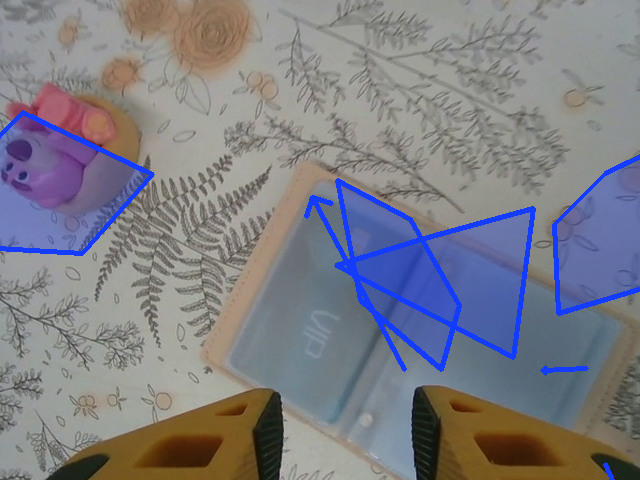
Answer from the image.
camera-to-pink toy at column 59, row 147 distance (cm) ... 19
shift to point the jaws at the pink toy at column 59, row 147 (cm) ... 13 left, then 3 up
